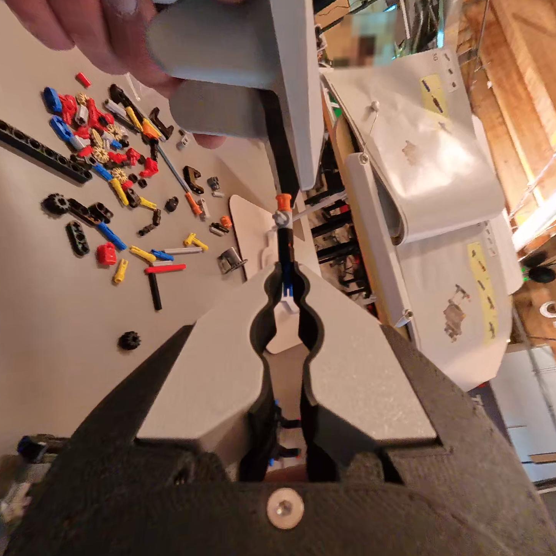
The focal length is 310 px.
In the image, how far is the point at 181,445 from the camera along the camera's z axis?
0.062 metres

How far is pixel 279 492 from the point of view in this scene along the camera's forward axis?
1.95 inches

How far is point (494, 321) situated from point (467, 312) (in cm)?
5.9

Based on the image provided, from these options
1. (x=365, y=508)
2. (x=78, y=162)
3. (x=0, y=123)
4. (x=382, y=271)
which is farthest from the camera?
(x=382, y=271)

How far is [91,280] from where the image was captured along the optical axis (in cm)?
21.3

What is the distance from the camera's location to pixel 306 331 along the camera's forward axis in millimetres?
104

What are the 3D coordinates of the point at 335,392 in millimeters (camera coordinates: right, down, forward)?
(14, 28, 72)

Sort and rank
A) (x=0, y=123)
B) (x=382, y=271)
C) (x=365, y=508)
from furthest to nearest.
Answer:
(x=382, y=271), (x=0, y=123), (x=365, y=508)

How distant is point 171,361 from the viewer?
81mm

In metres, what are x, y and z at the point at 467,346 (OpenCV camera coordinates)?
(0.259, 0.095, 0.405)

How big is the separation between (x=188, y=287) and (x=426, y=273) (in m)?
0.288

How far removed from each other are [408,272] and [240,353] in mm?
339

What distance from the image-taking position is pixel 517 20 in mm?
4233

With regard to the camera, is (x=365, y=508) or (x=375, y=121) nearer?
(x=365, y=508)

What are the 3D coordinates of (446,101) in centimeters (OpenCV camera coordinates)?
(23.0, -23.7, 42.6)

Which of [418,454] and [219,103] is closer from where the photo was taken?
[418,454]

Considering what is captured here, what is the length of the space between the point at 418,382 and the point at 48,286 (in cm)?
20.5

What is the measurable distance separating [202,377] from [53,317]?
0.156 meters

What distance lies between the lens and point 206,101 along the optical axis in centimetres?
15.8

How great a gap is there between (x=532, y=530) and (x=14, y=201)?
0.832 ft

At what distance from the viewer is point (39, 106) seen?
0.726ft

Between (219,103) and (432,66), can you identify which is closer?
(219,103)

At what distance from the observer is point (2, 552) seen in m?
0.134
